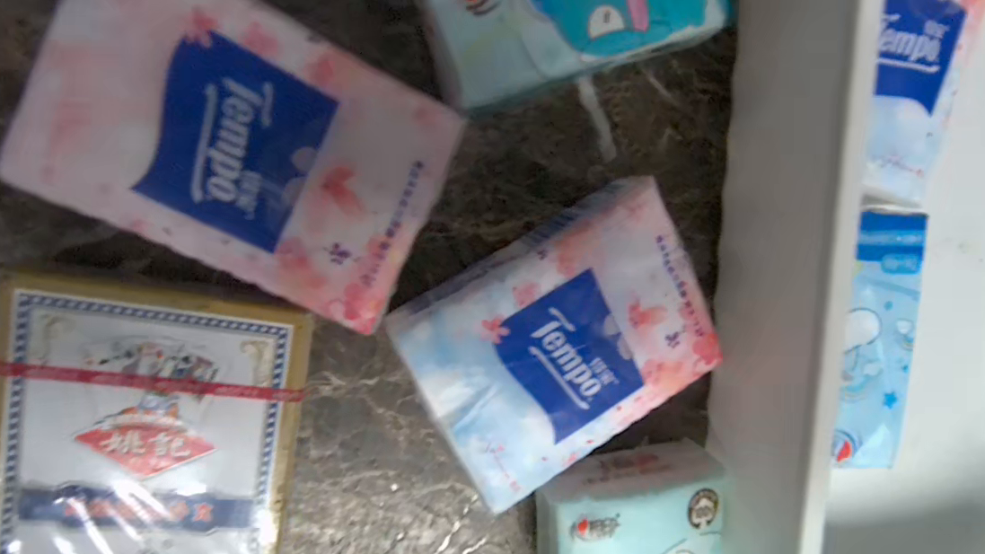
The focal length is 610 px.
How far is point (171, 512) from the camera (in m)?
0.136
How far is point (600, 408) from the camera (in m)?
0.153
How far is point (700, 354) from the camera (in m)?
0.160
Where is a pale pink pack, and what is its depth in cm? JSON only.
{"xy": [205, 127], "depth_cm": 11.7}
